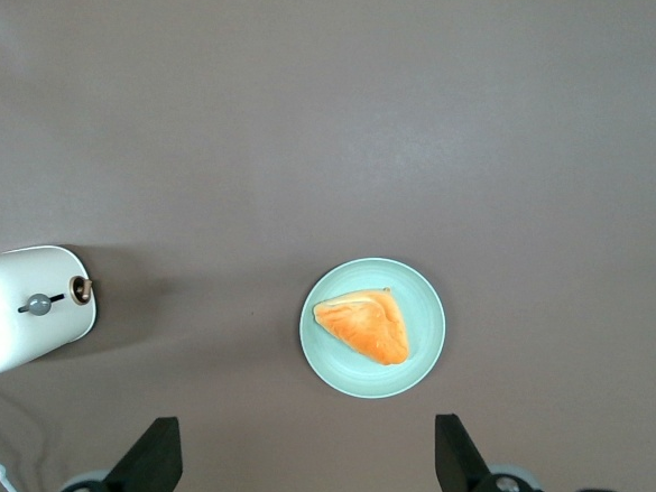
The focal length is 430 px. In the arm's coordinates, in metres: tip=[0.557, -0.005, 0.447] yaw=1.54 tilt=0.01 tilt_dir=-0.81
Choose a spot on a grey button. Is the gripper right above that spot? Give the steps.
Grey button: at (39, 305)
Going straight down, the gripper lands at: (336, 258)
Offset right in the picture ~ -0.318 m
Offset up in the picture ~ -0.026 m
Picture right, in the arm's axes = (cos(yaw), sin(yaw)) = (cos(1.54), sin(1.54)) = (0.031, 1.000)
Picture up, in the arm's axes = (-sin(yaw), cos(yaw)) = (-1.000, 0.031)
Move = offset right * picture right + offset up * picture up = -0.318 * (0.031, 1.000) + (-0.026) * (-1.000, 0.031) = (0.016, -0.319) m
Goal = tip + move = (0.557, -0.005) + (0.016, -0.319) = (0.573, -0.324) m
Distance to move = sqrt(0.016**2 + (-0.319)**2) = 0.319 m
Lined up (within 0.02 m)? 0.319 >= 0.02, so no
